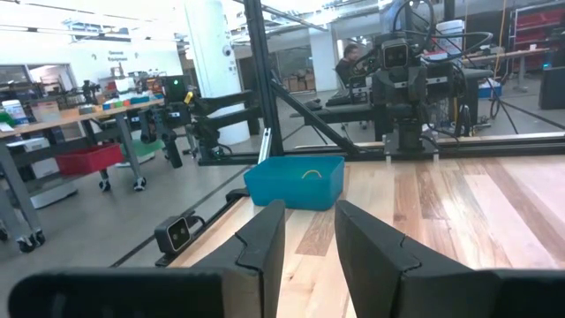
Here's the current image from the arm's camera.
end effector tip to the teal-blue bin at pixel (277, 180) distance - 43 cm.
